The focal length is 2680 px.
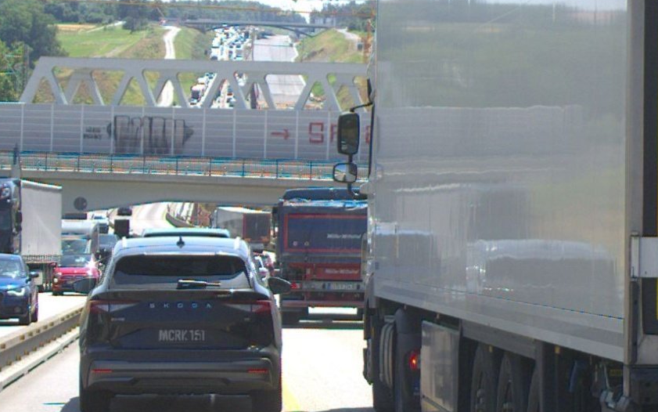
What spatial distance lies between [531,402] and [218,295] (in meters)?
8.86

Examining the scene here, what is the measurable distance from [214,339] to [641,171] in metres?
13.5

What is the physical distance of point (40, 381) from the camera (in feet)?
94.8

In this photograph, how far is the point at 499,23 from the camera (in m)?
14.9

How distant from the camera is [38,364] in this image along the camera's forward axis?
30.1 meters

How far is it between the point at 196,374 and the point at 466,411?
239 inches

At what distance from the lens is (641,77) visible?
9.92 meters

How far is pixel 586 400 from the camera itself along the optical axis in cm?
1167

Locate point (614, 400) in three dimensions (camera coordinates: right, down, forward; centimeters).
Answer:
(121, 82, 1144)

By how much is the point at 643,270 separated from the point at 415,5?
40.4 feet

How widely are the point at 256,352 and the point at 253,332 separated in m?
0.18

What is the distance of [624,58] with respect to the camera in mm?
10195

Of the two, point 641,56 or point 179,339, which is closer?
point 641,56

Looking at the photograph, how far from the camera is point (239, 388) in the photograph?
75.3 ft

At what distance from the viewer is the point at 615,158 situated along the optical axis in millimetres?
10522

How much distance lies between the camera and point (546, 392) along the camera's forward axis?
1324 centimetres

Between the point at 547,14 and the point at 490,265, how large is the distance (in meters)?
2.82

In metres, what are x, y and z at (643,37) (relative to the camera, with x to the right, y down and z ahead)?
(1.14, -0.61, 9.81)

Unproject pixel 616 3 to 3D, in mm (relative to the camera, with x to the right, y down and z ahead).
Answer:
(1122, -785, 10555)
